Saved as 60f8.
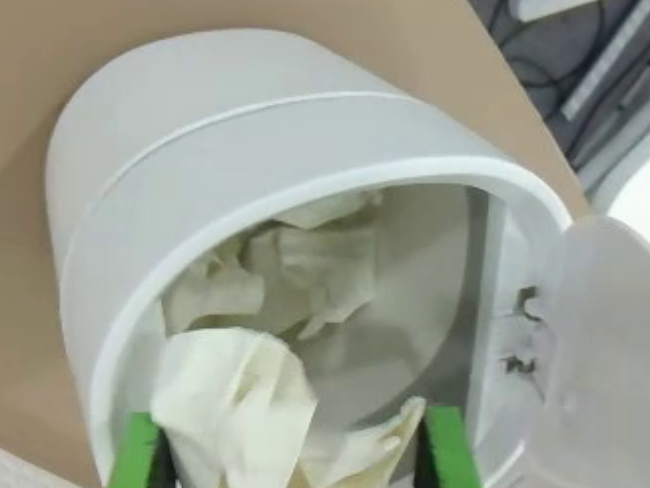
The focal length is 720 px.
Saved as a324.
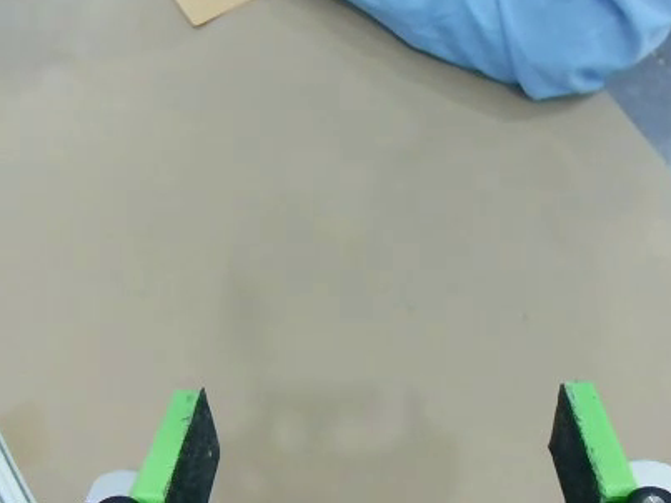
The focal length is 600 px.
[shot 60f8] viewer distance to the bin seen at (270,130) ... 0.163 metres
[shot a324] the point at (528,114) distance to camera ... 0.500 metres
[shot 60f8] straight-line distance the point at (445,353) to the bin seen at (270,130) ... 0.122 metres
